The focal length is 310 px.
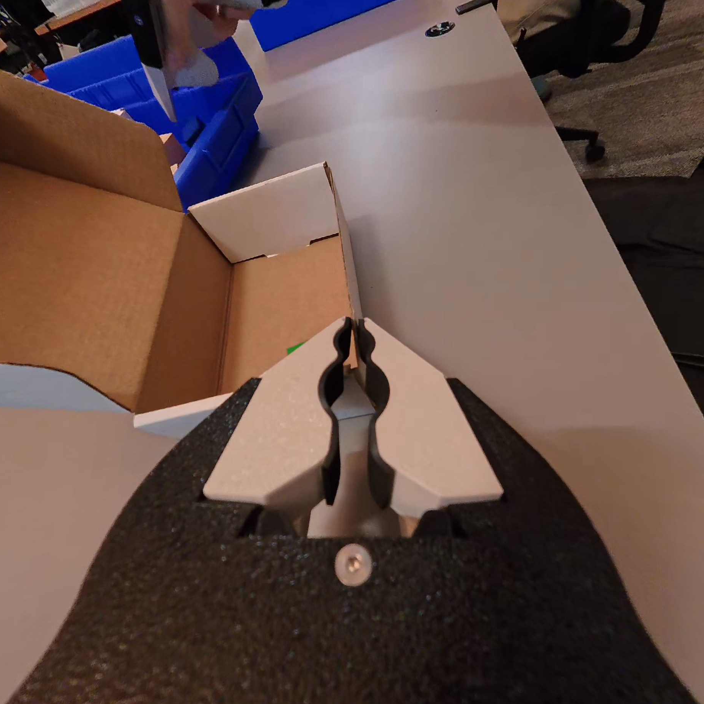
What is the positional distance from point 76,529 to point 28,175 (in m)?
0.20

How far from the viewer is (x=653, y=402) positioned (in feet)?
0.44

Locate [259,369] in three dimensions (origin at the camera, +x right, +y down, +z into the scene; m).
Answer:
(-0.059, 0.011, 0.202)

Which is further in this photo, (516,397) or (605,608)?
(516,397)

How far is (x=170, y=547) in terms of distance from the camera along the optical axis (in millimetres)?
56

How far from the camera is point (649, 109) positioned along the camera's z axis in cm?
125.8

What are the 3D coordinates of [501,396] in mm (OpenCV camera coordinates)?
(77, 23, 155)

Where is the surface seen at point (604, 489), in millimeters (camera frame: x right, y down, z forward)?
(106, 58, 126)

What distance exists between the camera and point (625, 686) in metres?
0.04

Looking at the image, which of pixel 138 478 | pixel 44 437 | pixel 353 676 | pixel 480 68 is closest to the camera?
pixel 353 676

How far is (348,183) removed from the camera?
278 mm

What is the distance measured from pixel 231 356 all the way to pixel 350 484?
0.12m

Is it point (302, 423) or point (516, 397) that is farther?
point (516, 397)

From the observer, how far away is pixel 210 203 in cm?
21.4

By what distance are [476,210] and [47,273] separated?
25.7 cm

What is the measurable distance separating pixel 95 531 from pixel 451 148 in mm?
371

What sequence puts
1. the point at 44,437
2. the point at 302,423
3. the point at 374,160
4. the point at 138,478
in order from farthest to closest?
the point at 374,160 > the point at 44,437 > the point at 138,478 > the point at 302,423

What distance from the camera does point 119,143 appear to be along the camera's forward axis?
180 mm

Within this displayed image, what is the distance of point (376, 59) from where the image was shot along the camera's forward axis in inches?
15.25

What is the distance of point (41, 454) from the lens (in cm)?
22.1

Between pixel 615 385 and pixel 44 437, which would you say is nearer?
pixel 615 385

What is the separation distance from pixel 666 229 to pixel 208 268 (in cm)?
34.7

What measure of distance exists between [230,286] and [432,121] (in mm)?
242
